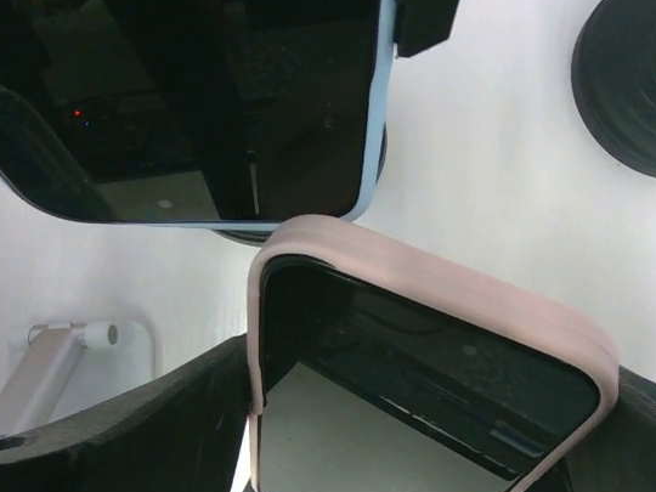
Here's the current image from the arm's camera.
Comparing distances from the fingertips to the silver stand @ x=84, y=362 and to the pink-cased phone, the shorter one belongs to the pink-cased phone.
